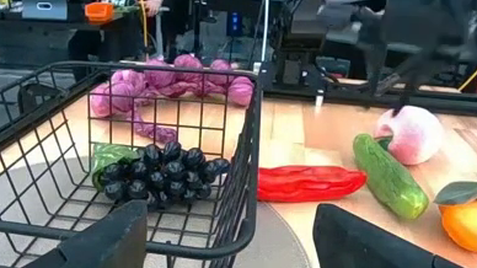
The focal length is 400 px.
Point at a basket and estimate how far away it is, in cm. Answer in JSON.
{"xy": [3, 209], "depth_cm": 39.4}
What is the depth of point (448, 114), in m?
0.745
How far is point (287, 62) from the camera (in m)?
0.718
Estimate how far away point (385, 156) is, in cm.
46.3
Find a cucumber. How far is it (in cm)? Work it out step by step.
Location: (394, 186)
Edges: (373, 191), (399, 164)
Size in pixels = sqrt((399 - 373)^2 + (191 - 164)^2) = 37 px
True size: about 4.2 cm
Depth = focal length * true size / size in pixels = 400 * 4.2 / 37 = 45.4 cm
